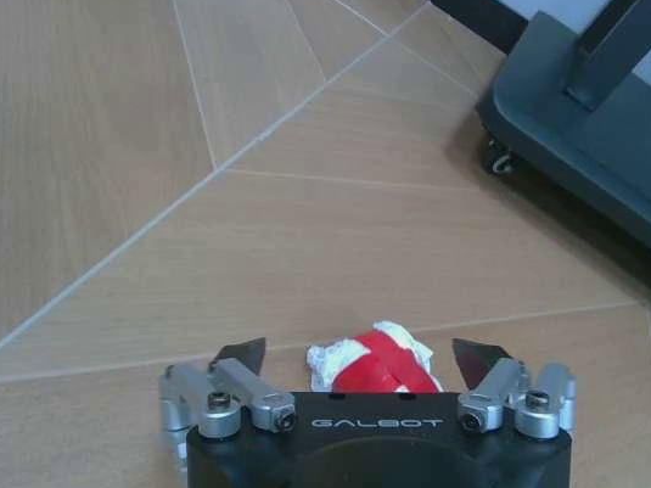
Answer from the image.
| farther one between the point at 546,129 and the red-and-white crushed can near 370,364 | the point at 546,129 |
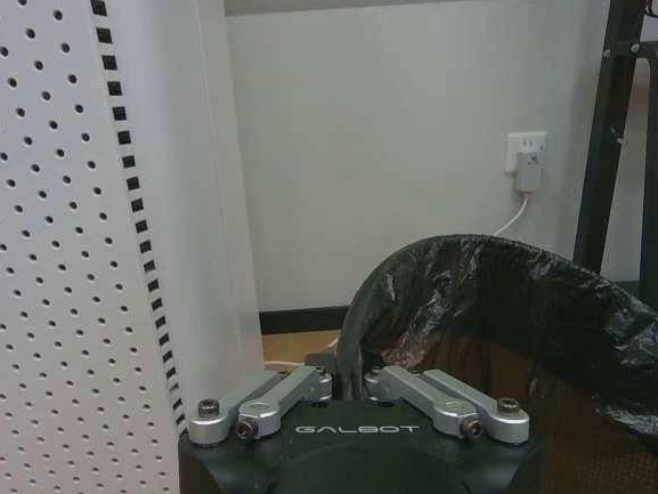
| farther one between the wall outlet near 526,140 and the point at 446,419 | the wall outlet near 526,140 |
